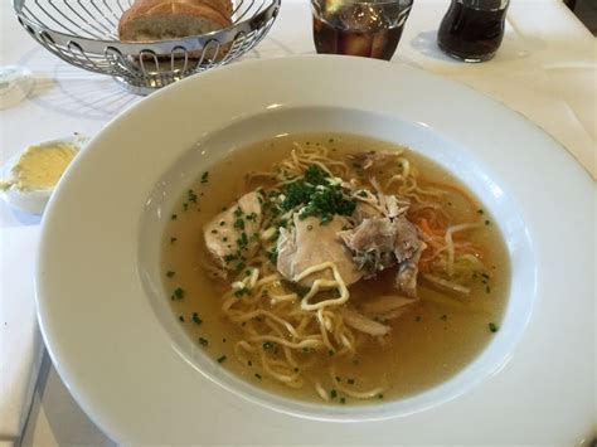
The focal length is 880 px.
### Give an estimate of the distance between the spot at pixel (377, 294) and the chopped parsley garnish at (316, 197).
Around 6.1 cm.

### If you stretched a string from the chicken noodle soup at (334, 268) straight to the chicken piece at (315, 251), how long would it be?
Around 1.4 cm.

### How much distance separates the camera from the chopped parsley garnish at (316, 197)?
Around 46.9 cm.

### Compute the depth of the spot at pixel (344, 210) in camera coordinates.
Around 47.1 cm.

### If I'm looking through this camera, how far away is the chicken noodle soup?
Around 45.1 cm.

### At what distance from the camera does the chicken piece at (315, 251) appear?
Around 45.4 cm.

